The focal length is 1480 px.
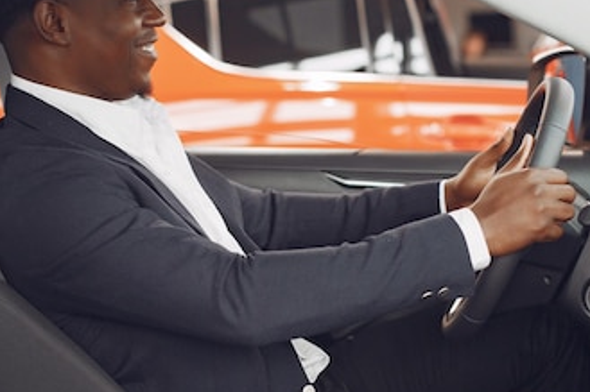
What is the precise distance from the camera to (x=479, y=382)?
2.38m

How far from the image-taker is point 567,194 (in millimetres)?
1806

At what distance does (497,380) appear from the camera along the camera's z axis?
7.82ft

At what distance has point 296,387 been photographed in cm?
194

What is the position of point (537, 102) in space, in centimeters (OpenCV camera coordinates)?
(34, -13, 210)

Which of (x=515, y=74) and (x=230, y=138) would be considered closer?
(x=230, y=138)

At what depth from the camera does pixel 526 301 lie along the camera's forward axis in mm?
2334

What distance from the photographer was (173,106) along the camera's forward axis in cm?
516

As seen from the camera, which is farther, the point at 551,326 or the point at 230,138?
the point at 230,138

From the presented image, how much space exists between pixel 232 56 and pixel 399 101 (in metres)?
0.62

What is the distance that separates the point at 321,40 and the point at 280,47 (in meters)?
0.16

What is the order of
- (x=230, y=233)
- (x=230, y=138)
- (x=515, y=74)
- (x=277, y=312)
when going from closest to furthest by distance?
(x=277, y=312), (x=230, y=233), (x=230, y=138), (x=515, y=74)

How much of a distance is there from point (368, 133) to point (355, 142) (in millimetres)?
77

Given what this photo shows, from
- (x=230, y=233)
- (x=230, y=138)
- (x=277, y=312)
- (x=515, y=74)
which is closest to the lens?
(x=277, y=312)

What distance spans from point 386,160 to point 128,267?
62.2 inches

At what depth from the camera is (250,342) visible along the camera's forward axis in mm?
1736

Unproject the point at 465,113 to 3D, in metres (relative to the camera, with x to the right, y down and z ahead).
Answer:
(0.60, -0.29, 5.22)

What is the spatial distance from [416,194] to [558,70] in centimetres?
50

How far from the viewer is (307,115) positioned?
204 inches

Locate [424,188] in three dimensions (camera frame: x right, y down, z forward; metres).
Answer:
(0.21, -0.01, 2.40)

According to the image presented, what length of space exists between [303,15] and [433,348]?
3114mm

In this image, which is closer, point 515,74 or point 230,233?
point 230,233

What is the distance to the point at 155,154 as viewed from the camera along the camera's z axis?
6.70ft
